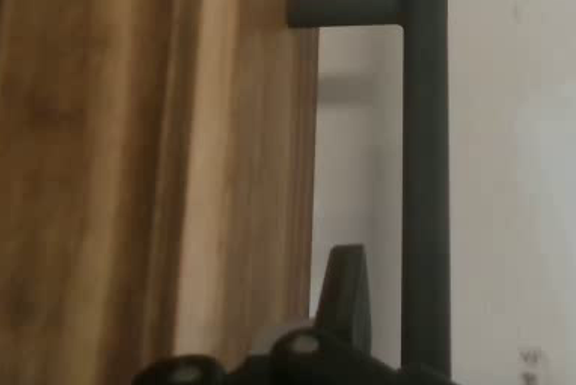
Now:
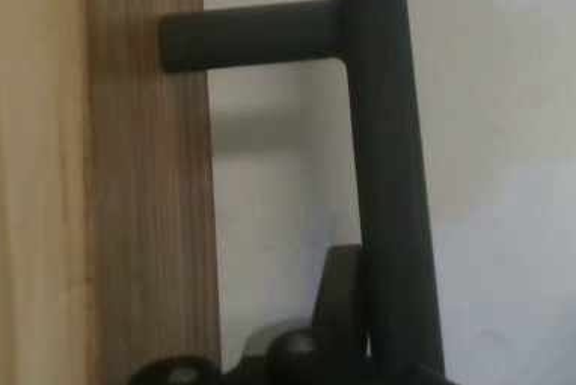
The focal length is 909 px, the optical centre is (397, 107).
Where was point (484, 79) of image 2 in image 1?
out of view
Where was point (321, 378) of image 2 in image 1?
on the gripper
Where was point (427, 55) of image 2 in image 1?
out of view
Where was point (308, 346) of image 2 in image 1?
on the gripper
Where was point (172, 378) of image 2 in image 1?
on the gripper
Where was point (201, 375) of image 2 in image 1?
on the gripper
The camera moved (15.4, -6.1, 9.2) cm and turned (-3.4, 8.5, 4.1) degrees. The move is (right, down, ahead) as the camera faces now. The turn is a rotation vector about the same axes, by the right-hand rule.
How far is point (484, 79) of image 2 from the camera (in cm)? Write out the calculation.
Match in image 1: out of view, so can't triangulate
Depth ≈ 27.5 cm
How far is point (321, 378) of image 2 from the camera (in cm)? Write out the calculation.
Match in image 1: it moves with the camera, so can't triangulate
Depth ≈ 11.7 cm
